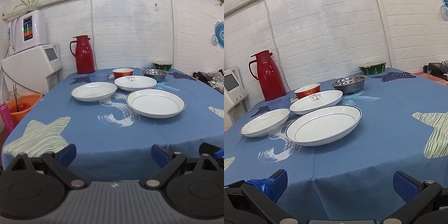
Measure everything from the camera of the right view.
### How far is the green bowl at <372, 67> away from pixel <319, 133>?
0.643 m

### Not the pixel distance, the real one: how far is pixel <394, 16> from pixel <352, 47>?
0.358 m

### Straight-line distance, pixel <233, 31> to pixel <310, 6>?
0.519 m

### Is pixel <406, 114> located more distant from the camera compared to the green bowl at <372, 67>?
no

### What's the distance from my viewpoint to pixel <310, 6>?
0.930 m

